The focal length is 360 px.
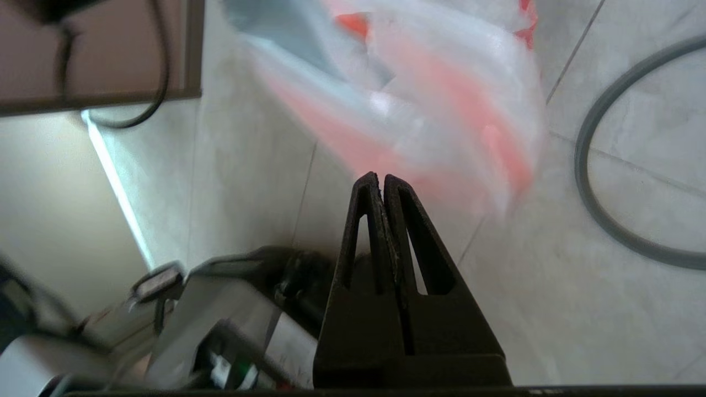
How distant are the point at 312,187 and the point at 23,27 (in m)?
0.471

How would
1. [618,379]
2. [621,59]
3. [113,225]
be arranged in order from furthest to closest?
1. [113,225]
2. [618,379]
3. [621,59]

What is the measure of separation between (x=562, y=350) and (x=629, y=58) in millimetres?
407

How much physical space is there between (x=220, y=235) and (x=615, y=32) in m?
0.816

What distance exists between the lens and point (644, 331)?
464 millimetres

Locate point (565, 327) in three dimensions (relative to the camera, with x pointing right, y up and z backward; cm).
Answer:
(30.7, -18.8, -51.4)

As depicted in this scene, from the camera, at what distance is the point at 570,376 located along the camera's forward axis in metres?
0.532

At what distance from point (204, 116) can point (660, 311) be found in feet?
2.713

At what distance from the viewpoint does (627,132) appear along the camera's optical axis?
0.409m

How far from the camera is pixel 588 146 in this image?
43.2cm

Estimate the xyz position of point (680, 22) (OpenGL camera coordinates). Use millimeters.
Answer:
(330, 179, -359)

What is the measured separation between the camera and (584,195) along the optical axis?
1.478ft

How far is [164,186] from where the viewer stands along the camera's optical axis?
3.002ft

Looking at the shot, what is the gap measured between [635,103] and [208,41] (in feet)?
2.242

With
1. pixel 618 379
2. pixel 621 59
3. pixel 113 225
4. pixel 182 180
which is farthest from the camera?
pixel 113 225

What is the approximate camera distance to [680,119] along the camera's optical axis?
382mm

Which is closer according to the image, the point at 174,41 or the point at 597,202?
the point at 597,202

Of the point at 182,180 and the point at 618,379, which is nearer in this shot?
the point at 618,379

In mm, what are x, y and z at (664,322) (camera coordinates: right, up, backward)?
(394, -157, -449)

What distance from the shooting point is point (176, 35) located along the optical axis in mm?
658

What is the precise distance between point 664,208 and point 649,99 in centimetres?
12.9

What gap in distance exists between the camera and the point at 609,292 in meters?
0.471

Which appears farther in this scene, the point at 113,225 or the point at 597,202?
the point at 113,225
